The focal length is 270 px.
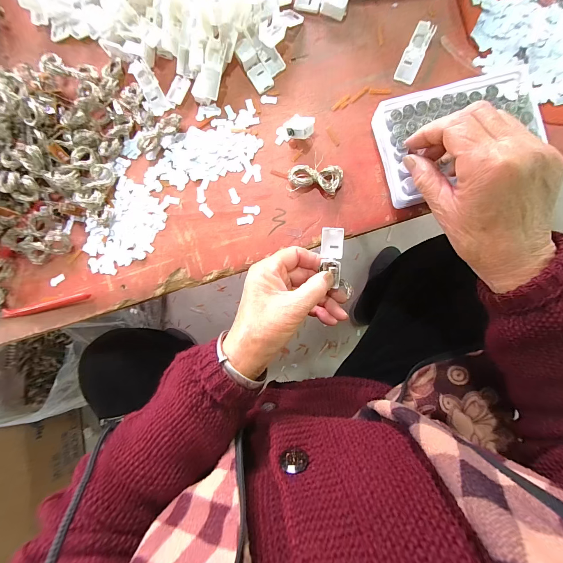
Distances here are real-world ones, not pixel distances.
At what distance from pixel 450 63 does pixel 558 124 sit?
118mm

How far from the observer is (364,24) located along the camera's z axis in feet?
0.93

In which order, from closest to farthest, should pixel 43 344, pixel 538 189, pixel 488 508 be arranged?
1. pixel 488 508
2. pixel 538 189
3. pixel 43 344

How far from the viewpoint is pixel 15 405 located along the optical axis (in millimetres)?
658

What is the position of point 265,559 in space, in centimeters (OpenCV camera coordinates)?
(-1.0, 15.9, 15.5)

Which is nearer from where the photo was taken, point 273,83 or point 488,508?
point 488,508

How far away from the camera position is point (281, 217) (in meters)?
0.28

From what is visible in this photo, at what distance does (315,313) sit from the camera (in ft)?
0.87

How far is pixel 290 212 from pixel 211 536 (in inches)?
10.23

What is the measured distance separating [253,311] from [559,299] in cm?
22.4

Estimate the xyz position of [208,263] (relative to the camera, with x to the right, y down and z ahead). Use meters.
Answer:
(-0.077, -0.019, 0.285)

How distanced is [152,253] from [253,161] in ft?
0.48

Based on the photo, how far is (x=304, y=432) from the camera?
22.5 centimetres

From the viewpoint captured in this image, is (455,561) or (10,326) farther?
(10,326)

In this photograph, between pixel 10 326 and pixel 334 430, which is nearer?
pixel 334 430

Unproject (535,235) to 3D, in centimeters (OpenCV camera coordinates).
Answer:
(18.3, -3.3, 19.6)

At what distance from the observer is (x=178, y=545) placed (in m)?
0.17

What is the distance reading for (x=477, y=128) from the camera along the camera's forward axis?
18.6 cm

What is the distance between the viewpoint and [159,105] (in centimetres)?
30.0

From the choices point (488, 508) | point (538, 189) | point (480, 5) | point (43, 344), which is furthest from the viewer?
point (43, 344)

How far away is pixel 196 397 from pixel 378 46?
37.7cm

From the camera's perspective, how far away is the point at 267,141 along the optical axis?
0.29 meters
